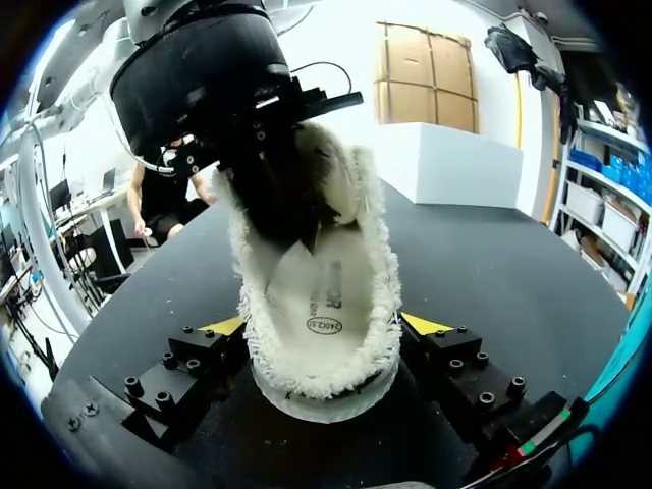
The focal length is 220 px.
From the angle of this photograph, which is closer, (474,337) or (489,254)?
(474,337)

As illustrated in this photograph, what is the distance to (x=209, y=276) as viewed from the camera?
17.6cm

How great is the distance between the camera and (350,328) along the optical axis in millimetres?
98

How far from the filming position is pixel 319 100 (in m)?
0.11

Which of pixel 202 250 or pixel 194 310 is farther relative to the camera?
pixel 202 250

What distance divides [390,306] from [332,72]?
5.320 feet

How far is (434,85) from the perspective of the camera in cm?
105.1

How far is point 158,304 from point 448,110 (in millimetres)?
1707

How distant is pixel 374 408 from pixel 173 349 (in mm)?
93

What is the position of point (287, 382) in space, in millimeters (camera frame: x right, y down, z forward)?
(-14, 50, 65)

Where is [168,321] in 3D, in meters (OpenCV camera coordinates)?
(-0.121, 0.060, 0.123)

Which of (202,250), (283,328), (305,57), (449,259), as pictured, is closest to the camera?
(283,328)

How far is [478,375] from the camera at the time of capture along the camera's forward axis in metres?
0.05

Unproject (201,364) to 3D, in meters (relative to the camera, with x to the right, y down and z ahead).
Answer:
(-0.045, 0.043, 0.058)

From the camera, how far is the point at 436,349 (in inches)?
2.52

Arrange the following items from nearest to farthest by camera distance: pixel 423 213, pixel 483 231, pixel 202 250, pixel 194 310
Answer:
pixel 194 310, pixel 202 250, pixel 483 231, pixel 423 213

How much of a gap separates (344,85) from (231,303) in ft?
5.13

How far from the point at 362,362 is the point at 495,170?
45.6 centimetres

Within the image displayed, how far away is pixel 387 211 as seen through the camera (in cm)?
31.6

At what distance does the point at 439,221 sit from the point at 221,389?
30.9 cm

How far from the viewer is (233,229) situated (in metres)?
0.11

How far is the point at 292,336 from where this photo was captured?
93 mm
